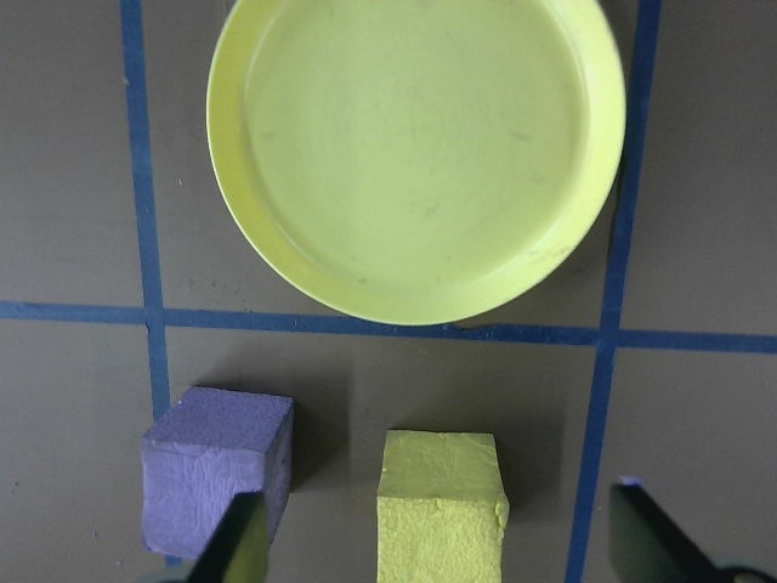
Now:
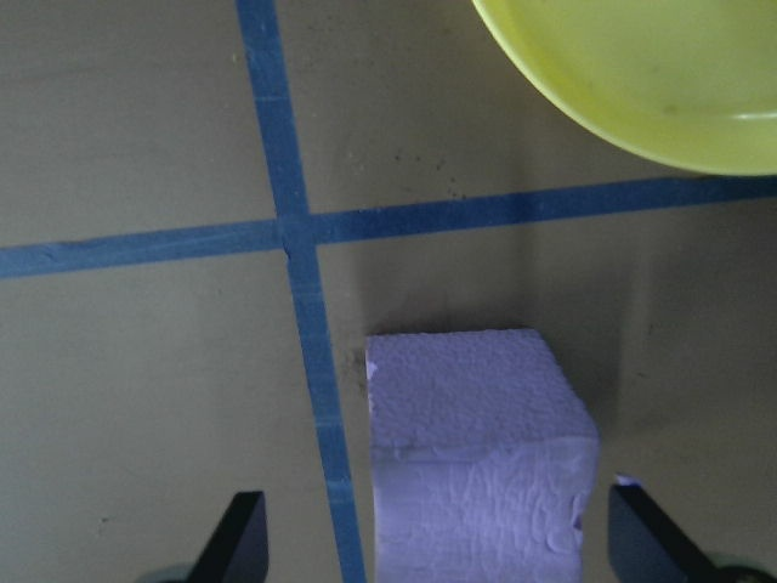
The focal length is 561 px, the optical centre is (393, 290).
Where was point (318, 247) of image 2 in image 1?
[166, 327]
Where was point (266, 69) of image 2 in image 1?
[146, 229]
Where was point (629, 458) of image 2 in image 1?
[361, 501]
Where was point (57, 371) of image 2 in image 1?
[8, 377]
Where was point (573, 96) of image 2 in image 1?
[293, 268]
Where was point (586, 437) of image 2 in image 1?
[258, 452]
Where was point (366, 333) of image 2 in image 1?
[189, 383]
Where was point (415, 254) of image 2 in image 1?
[222, 340]
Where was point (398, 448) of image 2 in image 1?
[154, 439]
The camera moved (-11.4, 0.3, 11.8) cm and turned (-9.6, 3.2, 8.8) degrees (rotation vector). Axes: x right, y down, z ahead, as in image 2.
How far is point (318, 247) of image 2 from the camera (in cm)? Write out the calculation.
Match in image 1: (166, 327)
Lens distortion: small
Without the rotation = (166, 327) rotated by (9.6, -3.2, -8.8) degrees = (131, 270)
Shift in x = 131 - 318 = -187 px
Pixels from centre = 131 - 393 = -262 px
Depth = (focal length * move right - pixels from centre * move ahead) / shift = (561 * (-11.4) - (-262) * 11.8) / (-187) = (-6395.4 - (-3091.6)) / (-187) = -3303.8 / (-187) = 17.7 cm
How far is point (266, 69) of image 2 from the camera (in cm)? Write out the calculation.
Match in image 1: (146, 229)
Lens distortion: small
Without the rotation = (146, 229) rotated by (9.6, -3.2, -8.8) degrees = (86, 172)
Shift in x = 86 - 266 = -180 px
Pixels from centre = 86 - 393 = -307 px
Depth = (focal length * move right - pixels from centre * move ahead) / shift = (561 * (-11.4) - (-307) * 11.8) / (-180) = (-6395.4 - (-3622.6)) / (-180) = -2772.8 / (-180) = 15.4 cm
